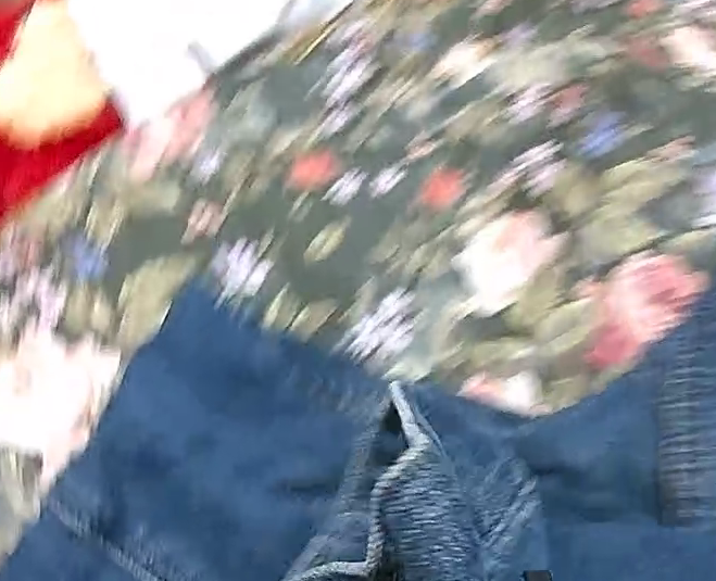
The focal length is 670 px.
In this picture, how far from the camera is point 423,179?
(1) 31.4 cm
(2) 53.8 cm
1
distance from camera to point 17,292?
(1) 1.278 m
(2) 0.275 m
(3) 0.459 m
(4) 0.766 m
2
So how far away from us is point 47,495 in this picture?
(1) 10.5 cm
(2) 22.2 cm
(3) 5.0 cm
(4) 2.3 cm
2
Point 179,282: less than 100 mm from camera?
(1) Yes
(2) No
2
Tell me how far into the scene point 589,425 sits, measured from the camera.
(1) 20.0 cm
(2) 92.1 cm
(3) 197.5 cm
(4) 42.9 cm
1
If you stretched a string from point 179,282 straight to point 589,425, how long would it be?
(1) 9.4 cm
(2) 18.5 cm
2
